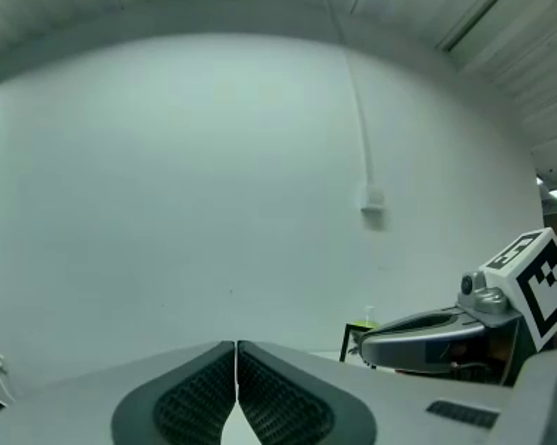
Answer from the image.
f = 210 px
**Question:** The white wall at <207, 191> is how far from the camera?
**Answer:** Its depth is about 0.747 m.

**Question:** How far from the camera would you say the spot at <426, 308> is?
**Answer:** 0.854 m from the camera.

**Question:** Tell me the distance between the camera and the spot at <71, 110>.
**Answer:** Somewhere near 0.673 m.

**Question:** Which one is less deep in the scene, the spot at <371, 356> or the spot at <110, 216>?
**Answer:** The spot at <371, 356>, by the look of it.

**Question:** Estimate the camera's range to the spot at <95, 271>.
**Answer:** The depth is 0.610 m.

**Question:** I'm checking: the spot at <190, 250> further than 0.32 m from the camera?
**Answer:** Yes

